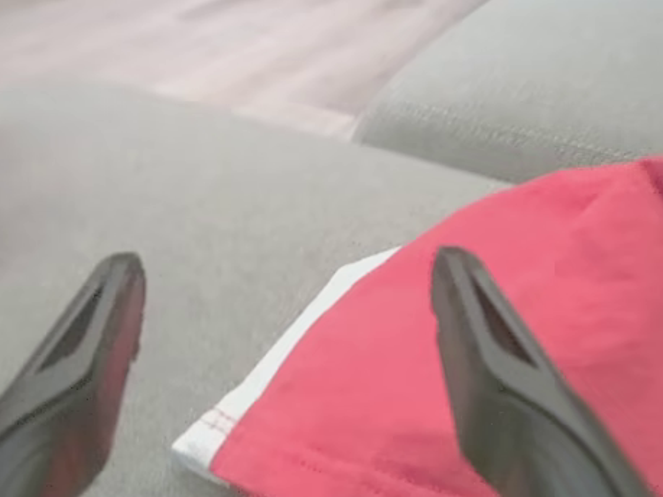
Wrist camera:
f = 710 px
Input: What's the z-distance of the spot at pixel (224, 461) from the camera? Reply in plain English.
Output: The spot at pixel (224, 461) is at a depth of 215 millimetres.
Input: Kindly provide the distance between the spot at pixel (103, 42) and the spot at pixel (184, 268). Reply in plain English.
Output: The spot at pixel (103, 42) and the spot at pixel (184, 268) are 1557 millimetres apart.
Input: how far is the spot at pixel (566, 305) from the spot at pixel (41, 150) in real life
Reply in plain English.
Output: As the crow flies, the spot at pixel (41, 150) to the spot at pixel (566, 305) is 344 millimetres.
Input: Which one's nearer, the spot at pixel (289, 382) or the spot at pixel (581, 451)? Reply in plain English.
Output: Between the spot at pixel (289, 382) and the spot at pixel (581, 451), the one closer to the camera is the spot at pixel (581, 451).
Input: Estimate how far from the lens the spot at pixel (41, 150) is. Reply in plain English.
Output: The range from the camera to the spot at pixel (41, 150) is 424 millimetres.
